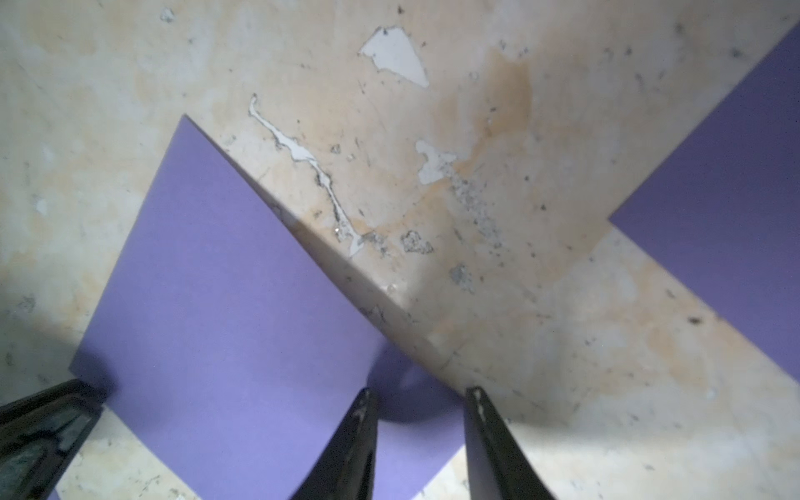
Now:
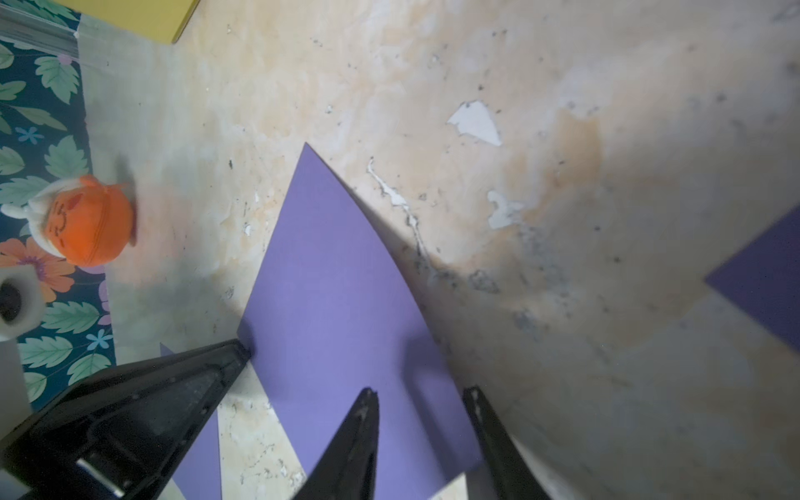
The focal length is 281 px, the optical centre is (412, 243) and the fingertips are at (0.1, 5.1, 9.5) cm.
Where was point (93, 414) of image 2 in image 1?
out of view
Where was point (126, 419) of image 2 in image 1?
out of view
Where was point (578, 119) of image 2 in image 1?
[509, 61]
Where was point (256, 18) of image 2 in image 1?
out of view
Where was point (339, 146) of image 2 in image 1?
[196, 75]
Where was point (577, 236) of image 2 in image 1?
[508, 187]
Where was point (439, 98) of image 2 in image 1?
[346, 17]
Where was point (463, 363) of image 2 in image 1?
[399, 329]
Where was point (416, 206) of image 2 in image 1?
[328, 161]
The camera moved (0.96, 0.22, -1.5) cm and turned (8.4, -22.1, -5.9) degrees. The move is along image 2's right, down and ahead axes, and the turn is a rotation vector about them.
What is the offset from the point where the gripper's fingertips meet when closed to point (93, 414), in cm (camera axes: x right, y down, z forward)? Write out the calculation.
Match in image 1: out of view, so can't triangulate
Depth ≈ 13.3 cm
Right of the camera ≈ -15.1 cm
Down from the camera ≈ 7.6 cm
Offset = (right, down, depth) − fingertips = (-15.1, 7.6, 13.3) − (0.1, 5.1, 9.5) = (-15.2, 2.5, 3.8) cm
If I closed now, would that point be between the fingertips? no
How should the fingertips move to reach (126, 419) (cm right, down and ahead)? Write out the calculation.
Match in image 1: out of view, so can't triangulate
Depth ≈ 14.1 cm
Right of the camera ≈ -14.4 cm
Down from the camera ≈ 8.3 cm
Offset = (right, down, depth) − fingertips = (-14.4, 8.3, 14.1) − (0.1, 5.1, 9.5) = (-14.5, 3.2, 4.6) cm
If I closed now, would that point be between the fingertips? no
